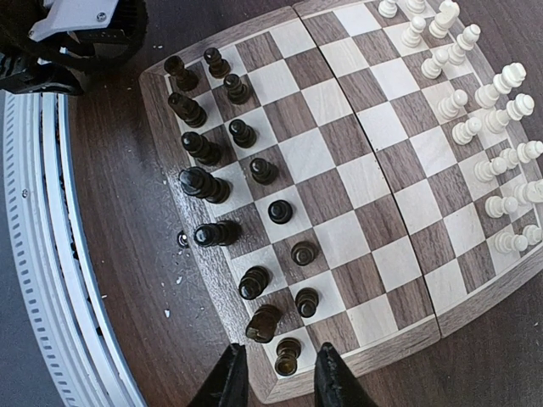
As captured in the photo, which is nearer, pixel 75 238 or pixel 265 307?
pixel 265 307

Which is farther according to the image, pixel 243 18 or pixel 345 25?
pixel 243 18

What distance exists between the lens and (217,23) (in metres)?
0.24

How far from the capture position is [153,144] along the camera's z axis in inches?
9.10

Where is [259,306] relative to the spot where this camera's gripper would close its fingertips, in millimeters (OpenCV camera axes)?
(-13, 17, 94)

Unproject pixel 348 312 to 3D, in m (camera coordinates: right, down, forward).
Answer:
(0.049, 0.075, 0.180)

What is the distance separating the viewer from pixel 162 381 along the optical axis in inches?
8.39

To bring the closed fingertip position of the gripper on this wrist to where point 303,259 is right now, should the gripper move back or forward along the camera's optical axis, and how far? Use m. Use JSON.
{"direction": "forward", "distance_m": 0.068}

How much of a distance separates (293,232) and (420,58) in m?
0.17

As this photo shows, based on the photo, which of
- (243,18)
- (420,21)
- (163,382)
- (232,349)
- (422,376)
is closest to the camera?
(232,349)

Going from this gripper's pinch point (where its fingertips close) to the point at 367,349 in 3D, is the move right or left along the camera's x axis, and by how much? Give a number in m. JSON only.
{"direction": "right", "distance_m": 0.062}

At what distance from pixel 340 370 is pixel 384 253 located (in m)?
0.12

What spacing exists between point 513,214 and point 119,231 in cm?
32.9

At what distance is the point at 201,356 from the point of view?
21.2 cm

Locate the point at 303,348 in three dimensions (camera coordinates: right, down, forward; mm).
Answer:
(19, 101, 181)

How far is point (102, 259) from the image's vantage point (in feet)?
0.75

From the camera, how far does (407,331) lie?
17.4 centimetres

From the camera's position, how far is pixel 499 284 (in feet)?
0.55

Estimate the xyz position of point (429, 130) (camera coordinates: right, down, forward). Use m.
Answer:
(0.111, -0.051, 0.184)

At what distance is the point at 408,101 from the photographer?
187 mm

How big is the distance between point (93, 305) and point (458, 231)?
31.7 cm

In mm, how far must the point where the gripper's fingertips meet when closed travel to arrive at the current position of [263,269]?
95

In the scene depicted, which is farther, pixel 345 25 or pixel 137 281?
pixel 137 281

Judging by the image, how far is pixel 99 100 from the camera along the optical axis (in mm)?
243

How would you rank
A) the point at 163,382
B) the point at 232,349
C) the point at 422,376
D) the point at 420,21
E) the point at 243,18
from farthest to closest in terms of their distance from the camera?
1. the point at 243,18
2. the point at 163,382
3. the point at 422,376
4. the point at 420,21
5. the point at 232,349

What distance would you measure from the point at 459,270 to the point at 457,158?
8.1cm

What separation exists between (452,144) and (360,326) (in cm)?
14.6
